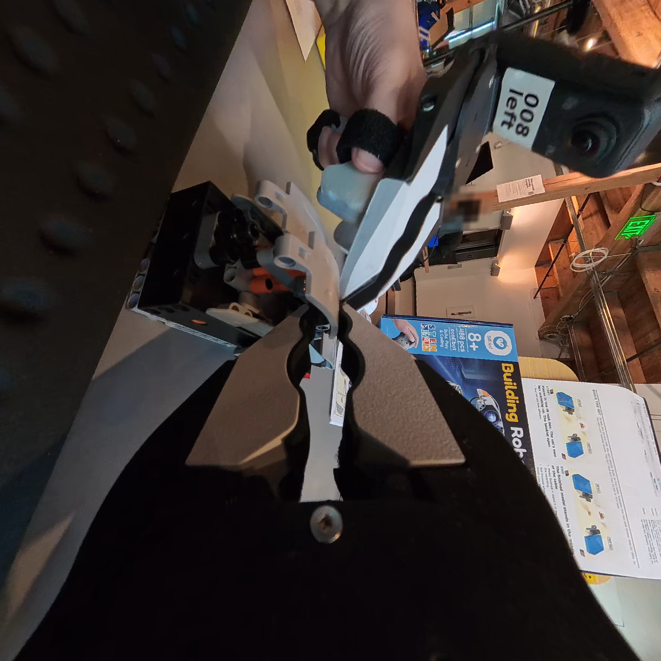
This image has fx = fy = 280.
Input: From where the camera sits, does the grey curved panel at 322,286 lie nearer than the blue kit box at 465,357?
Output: yes
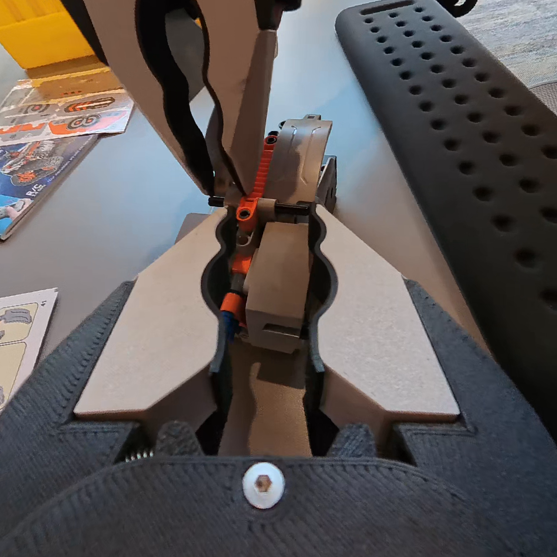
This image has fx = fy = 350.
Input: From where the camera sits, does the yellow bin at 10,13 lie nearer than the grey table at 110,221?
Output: no
